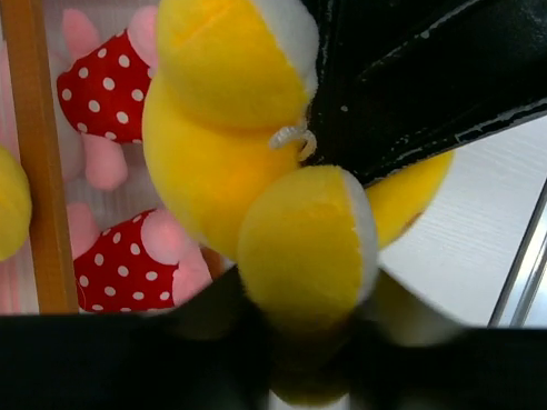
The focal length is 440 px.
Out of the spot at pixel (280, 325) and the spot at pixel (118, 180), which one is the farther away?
My answer is the spot at pixel (118, 180).
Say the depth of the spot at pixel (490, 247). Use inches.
13.7 in or so.
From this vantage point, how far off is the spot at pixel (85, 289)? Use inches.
Close to 12.8 in.
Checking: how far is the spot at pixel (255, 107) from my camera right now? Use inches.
The camera is 4.2 in from the spot at pixel (255, 107).
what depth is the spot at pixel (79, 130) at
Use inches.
Roughly 12.9 in.
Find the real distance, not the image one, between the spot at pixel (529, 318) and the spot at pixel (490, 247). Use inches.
Close to 2.6 in.
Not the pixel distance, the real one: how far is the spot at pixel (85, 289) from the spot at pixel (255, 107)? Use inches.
They're about 10.6 in apart.
